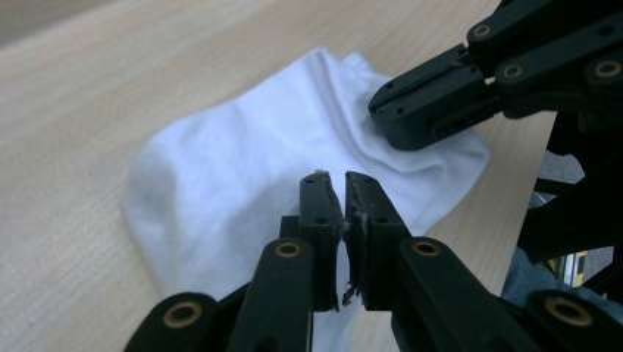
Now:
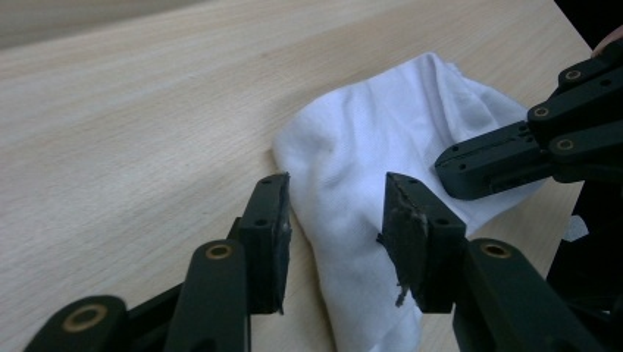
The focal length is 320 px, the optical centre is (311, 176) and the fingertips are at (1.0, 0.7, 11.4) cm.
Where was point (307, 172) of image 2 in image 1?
[164, 235]
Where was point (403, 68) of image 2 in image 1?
[288, 73]
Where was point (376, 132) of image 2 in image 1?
[250, 163]
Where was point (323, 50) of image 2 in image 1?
[197, 67]
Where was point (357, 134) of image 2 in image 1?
[219, 169]
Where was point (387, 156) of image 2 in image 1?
[269, 194]
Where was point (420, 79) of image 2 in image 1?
[315, 83]
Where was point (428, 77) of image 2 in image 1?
[322, 79]
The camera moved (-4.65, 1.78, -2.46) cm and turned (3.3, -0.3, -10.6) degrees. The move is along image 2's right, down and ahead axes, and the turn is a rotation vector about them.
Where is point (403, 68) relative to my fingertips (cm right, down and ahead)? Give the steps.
Same point in image 1: (288, 73)
Lens distortion: small
Corrected for the turn = (288, 73) rotated by (-3.3, 0.3, 10.6) degrees = (307, 91)
Disparity in x = 307 - 403 = -96 px
Pixels from centre = 307 - 311 = -4 px
Depth = (focal length * move right - pixels from centre * move ahead) / disparity = (320 * (-4.65) - (-4) * (-2.46)) / (-96) = (-1488 - 9.84) / (-96) = -1497.84 / (-96) = 15.6 cm
Right of the camera = (x - centre x) * depth / focal length = (403 - 311) * 15.6 / 320 = 4.5 cm
Down from the camera = (y - centre y) * depth / focal length = (68 - 176) * 15.6 / 320 = -5.3 cm
Offset = (right, down, depth) - fingertips = (4.5, -5.3, 15.6) - (1.0, 0.7, 11.4) = (3.5, -6.0, 4.2) cm
Between the fingers? no
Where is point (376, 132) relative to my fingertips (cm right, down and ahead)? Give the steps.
Same point in image 1: (250, 163)
Lens distortion: small
Corrected for the turn = (250, 163) rotated by (-3.3, 0.3, 10.6) degrees = (254, 171)
Disparity in x = 254 - 376 = -122 px
Pixels from centre = 254 - 311 = -57 px
Depth = (focal length * move right - pixels from centre * move ahead) / disparity = (320 * (-4.65) - (-57) * (-2.46)) / (-122) = (-1488 - 140.22) / (-122) = -1628.22 / (-122) = 13.3 cm
Right of the camera = (x - centre x) * depth / focal length = (376 - 311) * 13.3 / 320 = 2.7 cm
Down from the camera = (y - centre y) * depth / focal length = (132 - 176) * 13.3 / 320 = -1.8 cm
Offset = (right, down, depth) - fingertips = (2.7, -1.8, 13.3) - (1.0, 0.7, 11.4) = (1.7, -2.5, 1.9) cm
Between the fingers? no
